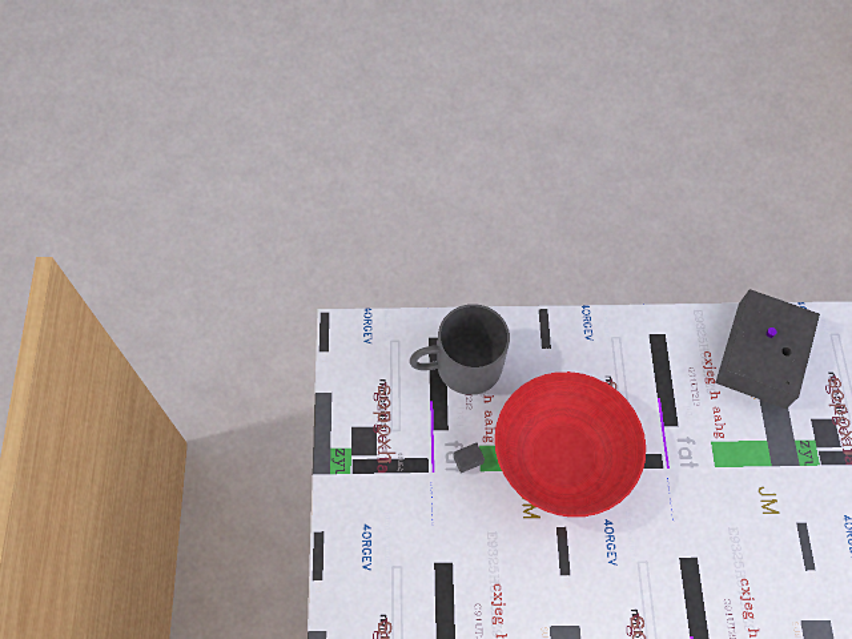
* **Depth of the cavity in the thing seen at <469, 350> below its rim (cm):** 8.7
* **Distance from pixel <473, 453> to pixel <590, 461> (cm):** 15.1
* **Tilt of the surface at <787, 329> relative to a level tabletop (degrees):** 0
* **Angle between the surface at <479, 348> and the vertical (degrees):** 90
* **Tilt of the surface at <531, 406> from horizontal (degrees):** 49
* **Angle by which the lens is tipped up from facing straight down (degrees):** 25
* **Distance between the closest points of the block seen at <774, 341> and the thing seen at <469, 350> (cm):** 28.0
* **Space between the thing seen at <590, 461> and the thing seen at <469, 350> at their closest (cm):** 3.4
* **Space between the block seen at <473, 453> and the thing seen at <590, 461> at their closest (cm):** 2.4
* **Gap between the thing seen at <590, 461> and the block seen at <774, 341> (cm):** 13.8
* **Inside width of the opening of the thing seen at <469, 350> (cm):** 8.3
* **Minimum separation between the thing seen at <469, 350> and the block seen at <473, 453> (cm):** 7.1
